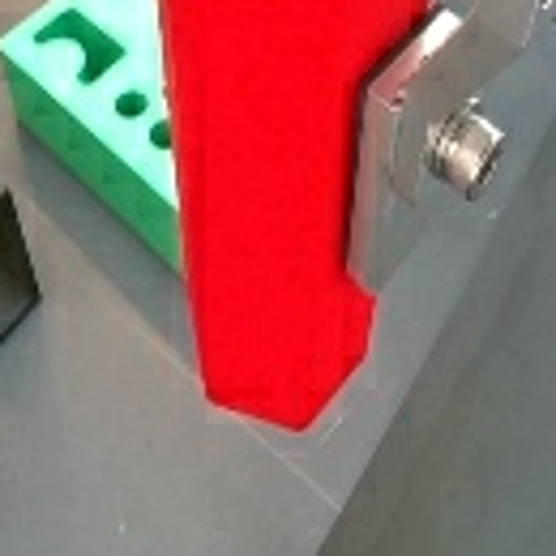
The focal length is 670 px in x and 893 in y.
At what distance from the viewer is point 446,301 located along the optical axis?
16.69 inches

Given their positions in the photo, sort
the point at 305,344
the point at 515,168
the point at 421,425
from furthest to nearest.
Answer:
1. the point at 515,168
2. the point at 421,425
3. the point at 305,344

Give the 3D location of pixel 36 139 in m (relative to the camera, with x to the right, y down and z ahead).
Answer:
(-0.174, -0.075, 0.476)

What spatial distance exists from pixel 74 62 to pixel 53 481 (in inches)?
8.23

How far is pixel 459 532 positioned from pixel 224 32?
0.738 feet

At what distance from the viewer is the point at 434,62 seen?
103 mm

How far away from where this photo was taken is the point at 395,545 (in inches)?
11.89

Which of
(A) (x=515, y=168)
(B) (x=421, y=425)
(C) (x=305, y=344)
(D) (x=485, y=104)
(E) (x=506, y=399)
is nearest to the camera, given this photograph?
(C) (x=305, y=344)

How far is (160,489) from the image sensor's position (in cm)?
35.6

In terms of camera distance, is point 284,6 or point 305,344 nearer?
point 284,6

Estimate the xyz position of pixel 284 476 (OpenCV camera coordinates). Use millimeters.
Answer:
(3, 81, 363)

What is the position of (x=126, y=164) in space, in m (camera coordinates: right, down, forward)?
(-0.092, -0.051, 0.402)

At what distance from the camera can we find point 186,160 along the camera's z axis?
11.9cm

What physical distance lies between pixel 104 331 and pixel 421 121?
0.33m

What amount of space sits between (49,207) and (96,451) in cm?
14.5

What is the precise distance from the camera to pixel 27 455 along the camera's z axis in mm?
362

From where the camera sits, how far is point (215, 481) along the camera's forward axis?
0.36 meters

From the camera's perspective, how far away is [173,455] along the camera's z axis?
0.37 meters

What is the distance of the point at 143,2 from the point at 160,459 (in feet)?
0.82

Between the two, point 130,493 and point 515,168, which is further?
point 515,168

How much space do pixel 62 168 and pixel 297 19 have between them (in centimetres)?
39.7

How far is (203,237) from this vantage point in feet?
0.42

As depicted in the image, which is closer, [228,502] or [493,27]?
[493,27]
